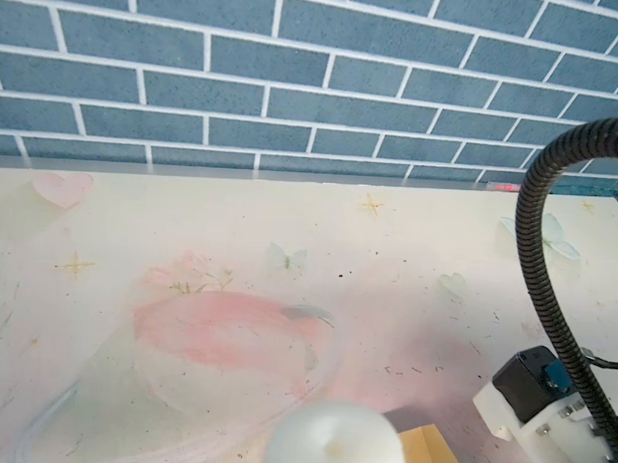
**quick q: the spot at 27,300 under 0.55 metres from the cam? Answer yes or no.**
Yes.

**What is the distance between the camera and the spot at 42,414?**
Around 0.292 metres.

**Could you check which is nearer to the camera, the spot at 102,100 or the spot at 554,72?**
The spot at 102,100.

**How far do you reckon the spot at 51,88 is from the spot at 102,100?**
Around 0.043 metres.

